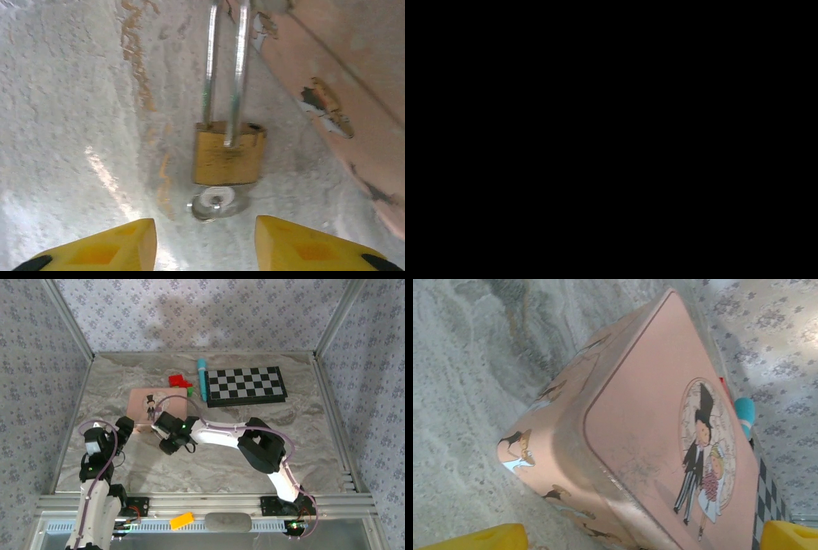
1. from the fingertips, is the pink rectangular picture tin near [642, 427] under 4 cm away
No.
